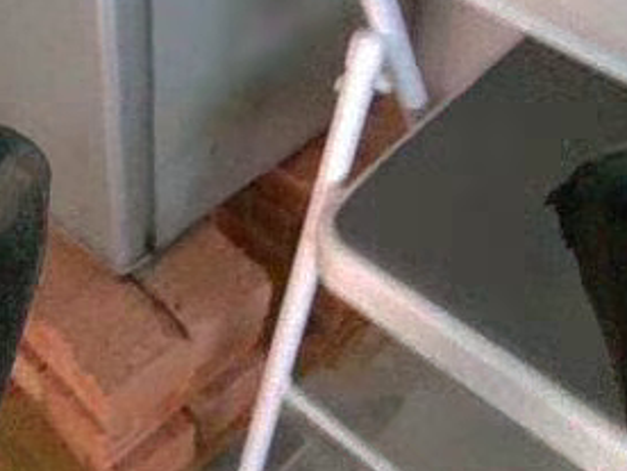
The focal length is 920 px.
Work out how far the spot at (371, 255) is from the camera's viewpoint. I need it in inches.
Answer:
The depth is 23.1 in.
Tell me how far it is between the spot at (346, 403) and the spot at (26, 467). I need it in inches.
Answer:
Close to 12.7 in.
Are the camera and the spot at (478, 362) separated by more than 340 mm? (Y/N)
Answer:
Y
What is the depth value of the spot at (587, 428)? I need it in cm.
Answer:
52.8 cm.
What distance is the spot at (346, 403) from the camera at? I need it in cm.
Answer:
96.9 cm or so.
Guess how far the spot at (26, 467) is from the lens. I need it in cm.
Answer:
Maybe 88.5 cm.
